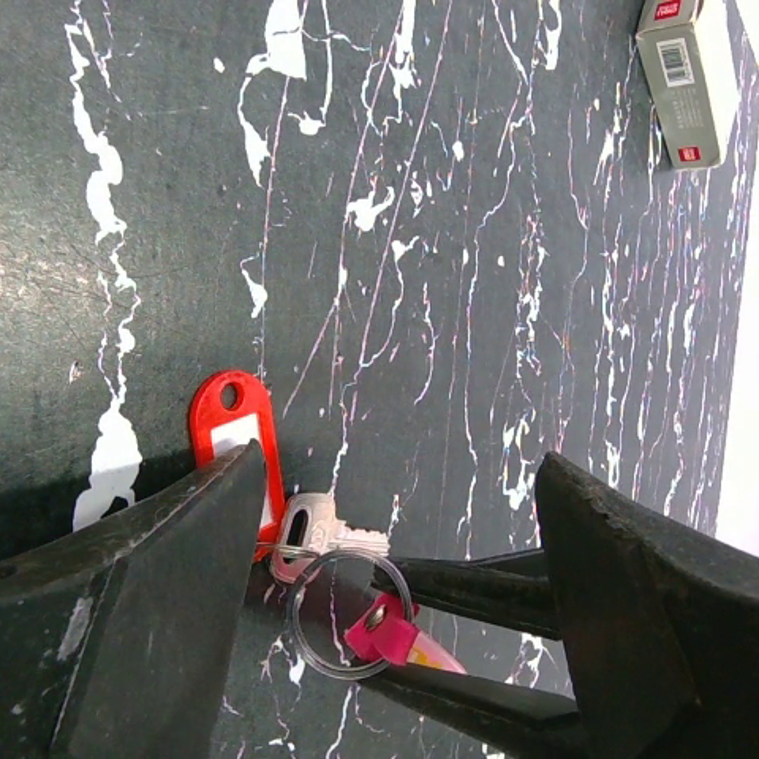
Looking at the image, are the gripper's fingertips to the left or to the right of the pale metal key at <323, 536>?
right
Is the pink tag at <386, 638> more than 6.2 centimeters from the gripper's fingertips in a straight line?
nope
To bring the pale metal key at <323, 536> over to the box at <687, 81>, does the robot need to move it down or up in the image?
up
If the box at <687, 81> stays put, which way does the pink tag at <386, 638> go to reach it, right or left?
right
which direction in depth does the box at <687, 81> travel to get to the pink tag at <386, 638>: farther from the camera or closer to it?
closer
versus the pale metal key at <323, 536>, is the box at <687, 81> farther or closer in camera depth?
farther
